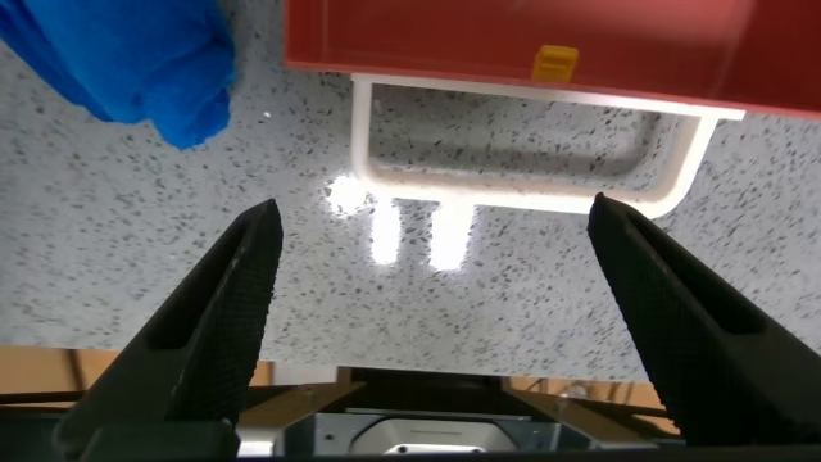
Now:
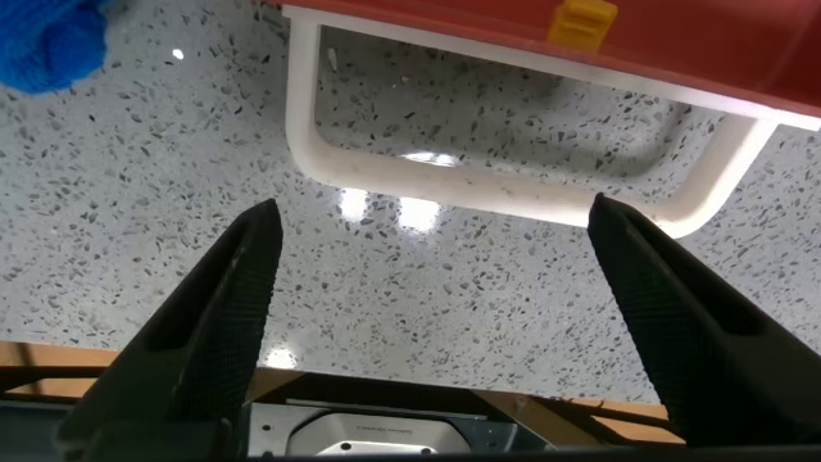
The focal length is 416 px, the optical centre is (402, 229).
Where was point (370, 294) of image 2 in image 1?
[416, 292]
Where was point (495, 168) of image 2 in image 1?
[509, 178]
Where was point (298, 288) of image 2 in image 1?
[357, 291]
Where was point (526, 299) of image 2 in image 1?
[549, 288]
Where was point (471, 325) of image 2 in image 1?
[504, 315]
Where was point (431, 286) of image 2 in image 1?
[467, 282]
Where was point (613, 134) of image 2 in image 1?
[600, 142]
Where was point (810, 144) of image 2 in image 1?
[766, 135]
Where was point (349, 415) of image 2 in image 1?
[403, 420]
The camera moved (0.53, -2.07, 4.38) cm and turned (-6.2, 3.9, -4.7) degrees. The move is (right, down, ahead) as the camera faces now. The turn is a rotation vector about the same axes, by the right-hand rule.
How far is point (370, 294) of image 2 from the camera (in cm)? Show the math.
Match in image 1: (416, 292)
Lens distortion: small
Corrected for the turn = (416, 292) rotated by (6.2, -3.9, 4.7) degrees = (384, 246)
Parallax in y = 246 - 294 = -48 px
Pixels from centre = 246 - 229 = 17 px
Depth = (focal length * move down - pixels from centre * move ahead) / parallax = (416 * (-2.07) - 17 * 4.38) / (-48) = (-861.12 - 74.46) / (-48) = -935.58 / (-48) = 19.5 cm
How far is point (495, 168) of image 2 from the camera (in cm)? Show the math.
Match in image 1: (509, 178)
Lens distortion: small
Corrected for the turn = (509, 178) rotated by (6.2, -3.9, 4.7) degrees = (487, 141)
Parallax in y = 141 - 168 = -27 px
Pixels from centre = 141 - 229 = -88 px
Depth = (focal length * move down - pixels from centre * move ahead) / parallax = (416 * (-2.07) - (-88) * 4.38) / (-27) = (-861.12 - (-385.44)) / (-27) = -475.68 / (-27) = 17.6 cm
